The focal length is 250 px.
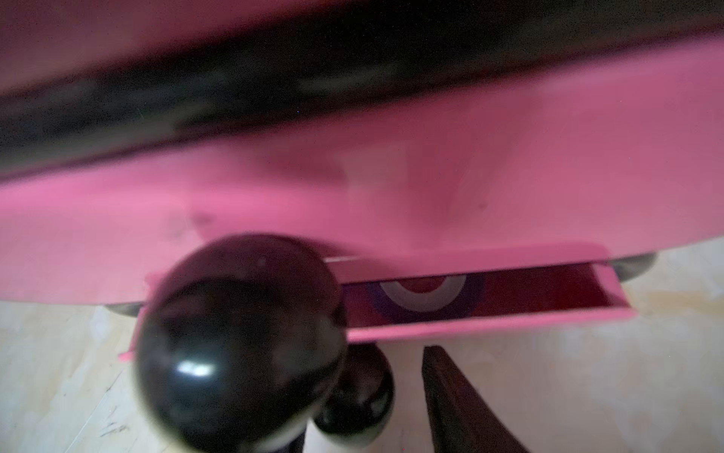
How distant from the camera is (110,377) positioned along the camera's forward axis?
151 millimetres

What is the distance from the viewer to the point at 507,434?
0.200 feet

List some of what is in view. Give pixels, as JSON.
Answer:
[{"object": "purple tape roll", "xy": [428, 304]}, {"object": "bottom drawer", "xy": [520, 299]}]

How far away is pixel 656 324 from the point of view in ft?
0.354

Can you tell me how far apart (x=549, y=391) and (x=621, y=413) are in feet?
0.080

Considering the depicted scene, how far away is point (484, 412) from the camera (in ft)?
0.217

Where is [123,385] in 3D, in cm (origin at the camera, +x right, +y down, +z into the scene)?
(-14.0, 8.8, 14.8)

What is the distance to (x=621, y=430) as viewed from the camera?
0.097m

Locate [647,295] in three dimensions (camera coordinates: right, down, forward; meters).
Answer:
(0.126, 0.030, 0.113)

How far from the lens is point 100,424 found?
0.462 feet

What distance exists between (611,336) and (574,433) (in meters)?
0.041

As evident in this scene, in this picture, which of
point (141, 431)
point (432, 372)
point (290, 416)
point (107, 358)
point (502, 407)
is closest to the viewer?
point (290, 416)

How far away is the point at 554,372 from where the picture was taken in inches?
4.27

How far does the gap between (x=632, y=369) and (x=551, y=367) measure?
30 mm

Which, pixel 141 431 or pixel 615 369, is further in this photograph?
pixel 141 431

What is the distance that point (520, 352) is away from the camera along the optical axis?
114 mm

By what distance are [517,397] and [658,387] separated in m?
0.052
